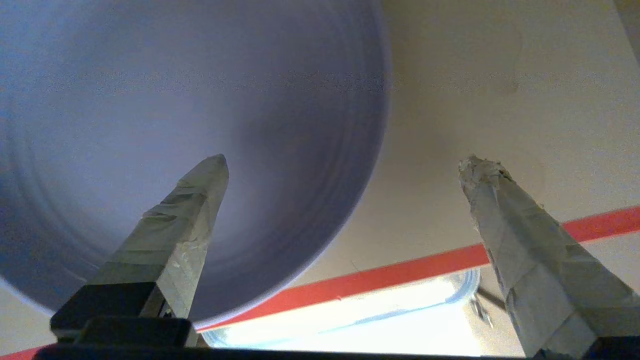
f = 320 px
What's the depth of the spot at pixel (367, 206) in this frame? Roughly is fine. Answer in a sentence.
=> I'd estimate 0.15m.
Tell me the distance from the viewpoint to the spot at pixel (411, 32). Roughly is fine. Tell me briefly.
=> 0.16m from the camera.
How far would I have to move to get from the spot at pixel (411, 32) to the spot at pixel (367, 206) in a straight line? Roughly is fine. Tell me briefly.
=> Roughly 0.09m.
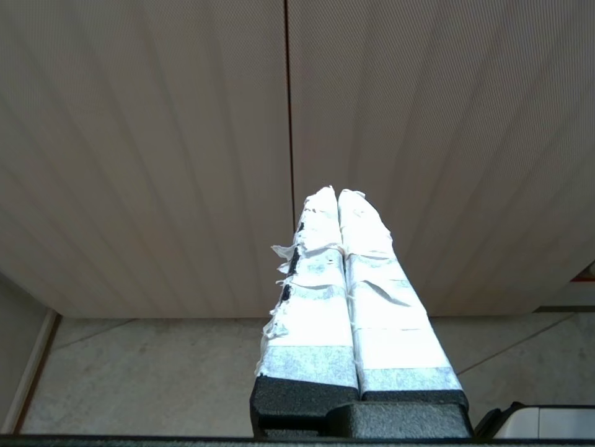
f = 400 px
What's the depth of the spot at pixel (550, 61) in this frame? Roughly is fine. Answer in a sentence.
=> I'd estimate 0.30m.
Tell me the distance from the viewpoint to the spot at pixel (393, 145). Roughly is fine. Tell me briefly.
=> 0.37m from the camera.
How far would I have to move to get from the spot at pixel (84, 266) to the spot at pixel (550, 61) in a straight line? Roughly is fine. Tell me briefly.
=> Roughly 0.60m.
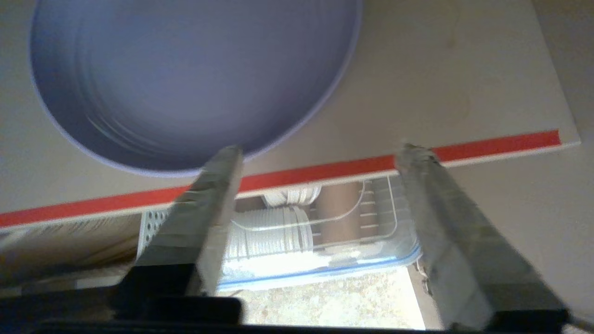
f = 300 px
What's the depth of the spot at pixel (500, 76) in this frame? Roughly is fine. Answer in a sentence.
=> I'd estimate 0.18m.
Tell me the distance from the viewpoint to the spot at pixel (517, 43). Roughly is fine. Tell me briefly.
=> 0.19m from the camera.
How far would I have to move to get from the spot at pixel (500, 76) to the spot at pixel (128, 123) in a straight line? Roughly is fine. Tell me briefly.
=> Roughly 0.24m.
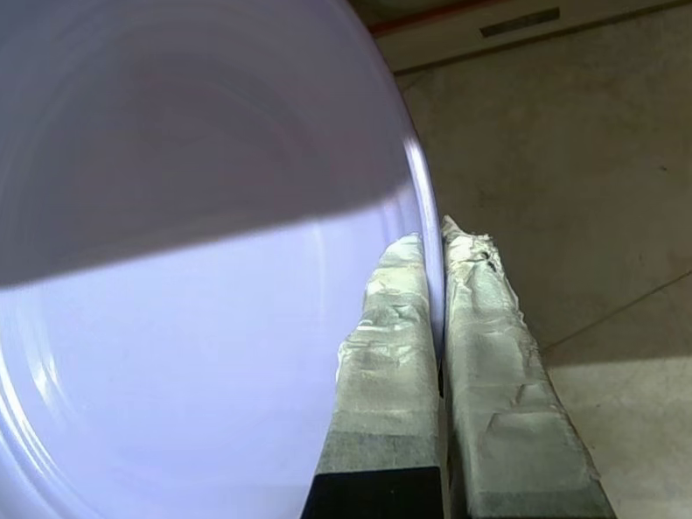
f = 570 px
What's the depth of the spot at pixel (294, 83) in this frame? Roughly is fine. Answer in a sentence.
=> I'd estimate 0.16m.
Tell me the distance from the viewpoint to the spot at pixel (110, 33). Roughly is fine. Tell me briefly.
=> 0.18m from the camera.
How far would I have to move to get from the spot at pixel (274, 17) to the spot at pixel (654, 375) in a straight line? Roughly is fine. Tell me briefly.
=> Roughly 0.59m.
